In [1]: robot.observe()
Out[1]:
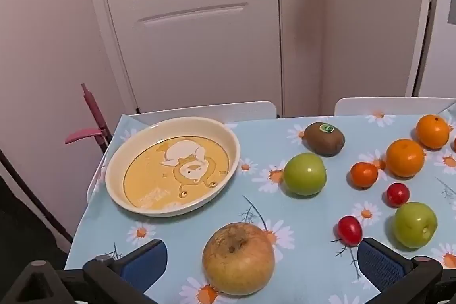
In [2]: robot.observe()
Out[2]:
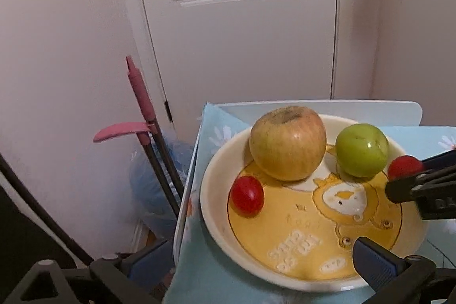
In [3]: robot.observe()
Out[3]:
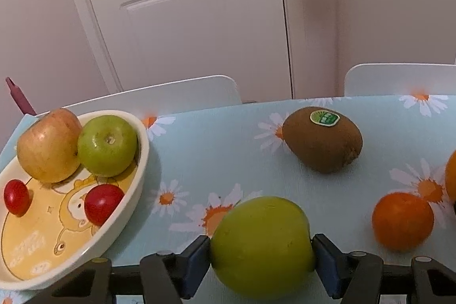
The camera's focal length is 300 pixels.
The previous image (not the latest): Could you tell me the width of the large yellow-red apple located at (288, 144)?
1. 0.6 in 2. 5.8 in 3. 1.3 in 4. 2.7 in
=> 4.
